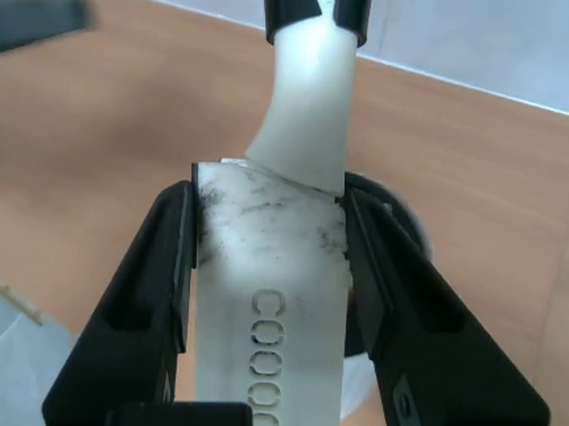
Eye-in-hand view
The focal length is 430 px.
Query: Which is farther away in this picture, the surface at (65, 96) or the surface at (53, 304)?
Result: I'd go with the surface at (65, 96).
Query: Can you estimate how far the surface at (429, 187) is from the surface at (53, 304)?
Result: approx 492 mm
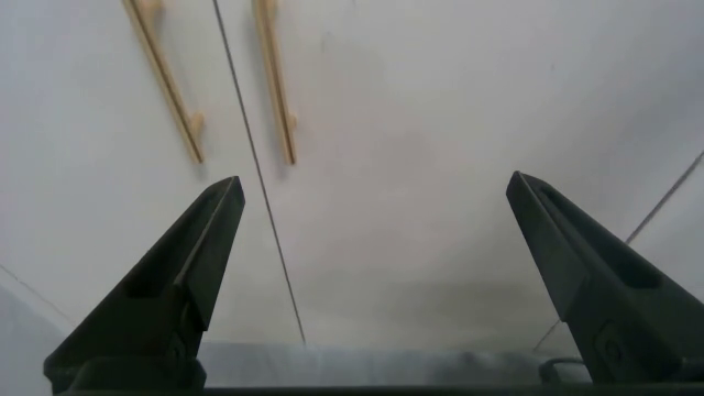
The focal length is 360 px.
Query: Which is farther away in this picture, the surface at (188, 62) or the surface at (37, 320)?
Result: I'd go with the surface at (37, 320).
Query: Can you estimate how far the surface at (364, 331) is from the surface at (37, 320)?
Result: approx 496 mm
